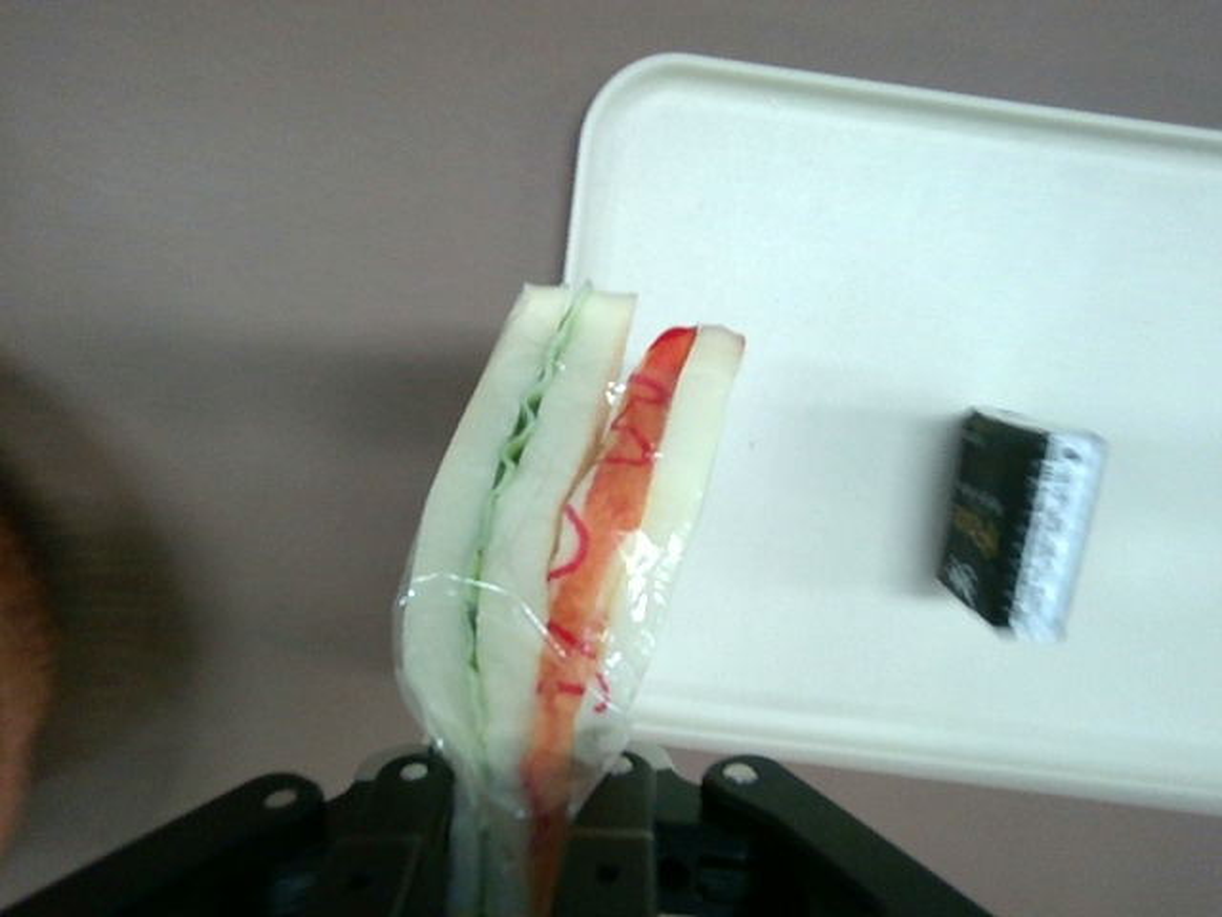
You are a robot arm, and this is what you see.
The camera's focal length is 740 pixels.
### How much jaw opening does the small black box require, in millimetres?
51

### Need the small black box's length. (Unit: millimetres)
72

